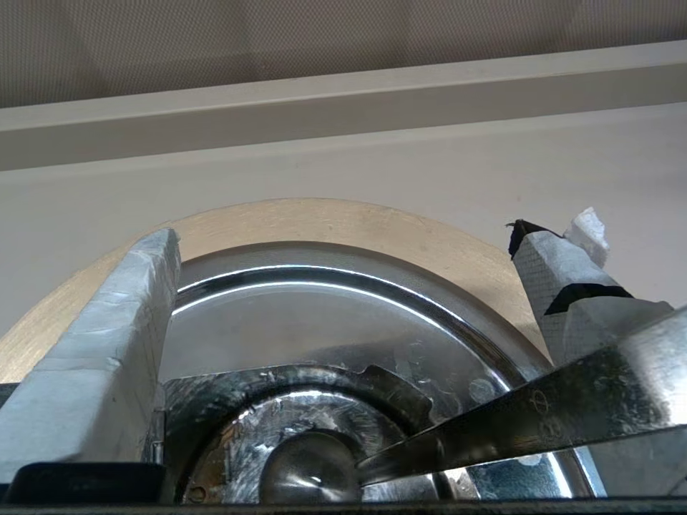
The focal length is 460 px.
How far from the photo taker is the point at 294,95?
209 mm

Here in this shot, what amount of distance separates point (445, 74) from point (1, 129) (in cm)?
20.5

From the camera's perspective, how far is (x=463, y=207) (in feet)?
0.735

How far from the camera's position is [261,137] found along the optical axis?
228mm

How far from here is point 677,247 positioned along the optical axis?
0.691 feet

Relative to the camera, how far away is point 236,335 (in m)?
0.185

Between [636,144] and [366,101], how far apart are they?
0.134 metres

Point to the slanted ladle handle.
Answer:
[566, 408]

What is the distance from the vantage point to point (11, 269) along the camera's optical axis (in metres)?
0.205

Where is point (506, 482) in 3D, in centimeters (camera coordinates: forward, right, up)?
(15.3, 5.3, -7.3)

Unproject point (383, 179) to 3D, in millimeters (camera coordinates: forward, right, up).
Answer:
(228, 19, 38)

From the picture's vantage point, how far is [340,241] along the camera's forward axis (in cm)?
20.3

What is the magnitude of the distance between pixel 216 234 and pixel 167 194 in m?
0.043

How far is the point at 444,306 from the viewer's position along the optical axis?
0.619 ft

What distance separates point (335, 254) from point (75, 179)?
14.0 centimetres
